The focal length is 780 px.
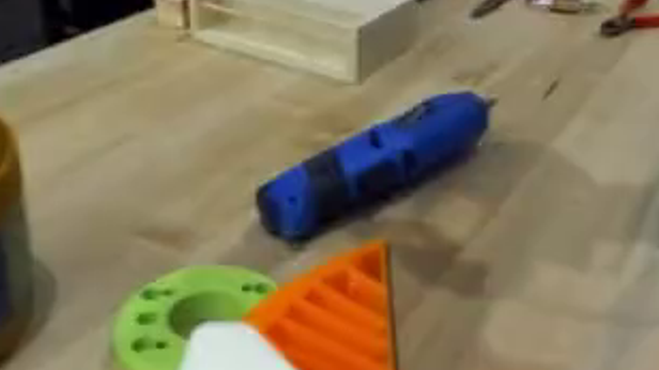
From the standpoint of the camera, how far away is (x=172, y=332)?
382 mm

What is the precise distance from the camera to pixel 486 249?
1.565ft

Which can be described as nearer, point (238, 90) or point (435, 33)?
point (238, 90)

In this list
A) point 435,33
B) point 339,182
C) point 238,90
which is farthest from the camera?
point 435,33

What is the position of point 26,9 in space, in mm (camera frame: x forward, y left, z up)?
(3301, 1223, 710)

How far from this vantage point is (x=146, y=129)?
0.608 meters

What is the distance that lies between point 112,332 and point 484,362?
19.4 centimetres

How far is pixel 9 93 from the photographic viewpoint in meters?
0.655

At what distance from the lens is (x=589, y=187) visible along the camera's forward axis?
21.30 inches

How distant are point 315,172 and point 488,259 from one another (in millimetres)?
119

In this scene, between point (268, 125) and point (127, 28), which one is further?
point (127, 28)

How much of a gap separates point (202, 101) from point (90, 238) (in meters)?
0.198

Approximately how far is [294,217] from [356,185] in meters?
0.050

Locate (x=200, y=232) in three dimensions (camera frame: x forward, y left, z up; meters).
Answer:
(0.491, 0.080, -0.029)

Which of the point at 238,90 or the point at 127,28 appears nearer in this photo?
the point at 238,90

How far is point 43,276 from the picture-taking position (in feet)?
1.486

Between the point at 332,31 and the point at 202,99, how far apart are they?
12.7 cm

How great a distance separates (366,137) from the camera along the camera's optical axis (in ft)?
1.677

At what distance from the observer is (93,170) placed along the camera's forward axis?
55.4 cm

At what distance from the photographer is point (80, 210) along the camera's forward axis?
1.678 feet

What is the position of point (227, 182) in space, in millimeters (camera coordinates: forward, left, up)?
(541, 69, 1)

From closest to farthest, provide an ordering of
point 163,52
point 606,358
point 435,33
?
point 606,358, point 163,52, point 435,33

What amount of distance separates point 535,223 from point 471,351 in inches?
5.26
